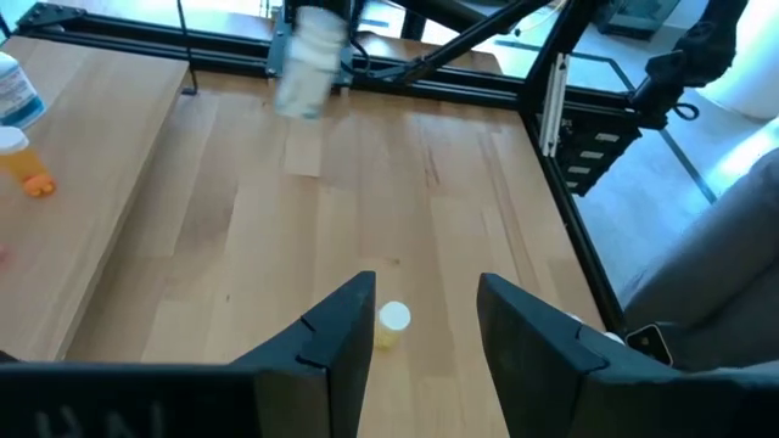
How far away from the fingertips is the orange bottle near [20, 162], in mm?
The straight-line distance between the gripper tips and the orange bottle near [20, 162] is 393mm.

